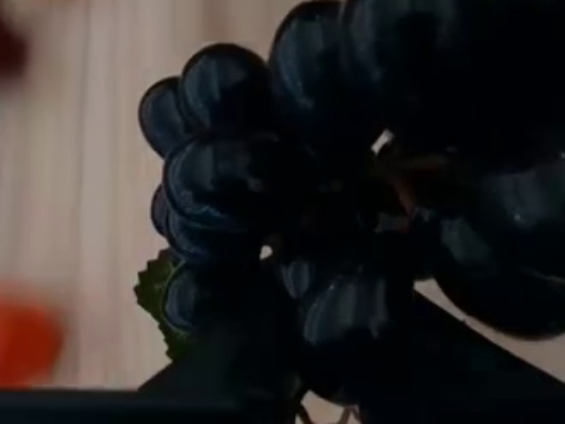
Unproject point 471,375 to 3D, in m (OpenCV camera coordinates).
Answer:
(0.021, 0.018, 0.063)

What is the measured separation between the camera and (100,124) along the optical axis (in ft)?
1.42

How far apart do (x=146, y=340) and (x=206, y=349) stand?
31.4cm

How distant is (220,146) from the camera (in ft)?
0.32

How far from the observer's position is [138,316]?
0.37 m

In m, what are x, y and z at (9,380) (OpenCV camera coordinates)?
(-0.176, 0.108, 0.358)

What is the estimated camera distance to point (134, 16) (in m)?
0.44

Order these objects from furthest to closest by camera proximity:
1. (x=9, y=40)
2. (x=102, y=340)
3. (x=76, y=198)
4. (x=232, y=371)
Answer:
(x=9, y=40), (x=76, y=198), (x=102, y=340), (x=232, y=371)

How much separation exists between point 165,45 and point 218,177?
1.153 feet

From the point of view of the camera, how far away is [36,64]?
1.595 ft

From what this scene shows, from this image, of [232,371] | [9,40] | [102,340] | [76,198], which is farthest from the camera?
[9,40]

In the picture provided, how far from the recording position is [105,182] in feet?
1.36

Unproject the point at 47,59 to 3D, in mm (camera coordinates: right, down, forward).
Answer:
(-207, -135, 482)

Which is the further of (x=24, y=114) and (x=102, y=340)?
(x=24, y=114)

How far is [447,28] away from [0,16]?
498 millimetres

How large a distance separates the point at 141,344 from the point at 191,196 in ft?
0.95

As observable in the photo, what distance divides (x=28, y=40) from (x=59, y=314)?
0.857ft

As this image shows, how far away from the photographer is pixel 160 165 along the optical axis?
15.50 inches

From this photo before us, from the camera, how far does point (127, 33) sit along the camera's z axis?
17.33 inches

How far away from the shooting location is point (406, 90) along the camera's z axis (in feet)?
0.26

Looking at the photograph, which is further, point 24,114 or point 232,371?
point 24,114

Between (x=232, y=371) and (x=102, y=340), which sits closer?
(x=232, y=371)

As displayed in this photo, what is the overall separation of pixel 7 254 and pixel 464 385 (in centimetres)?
45.5
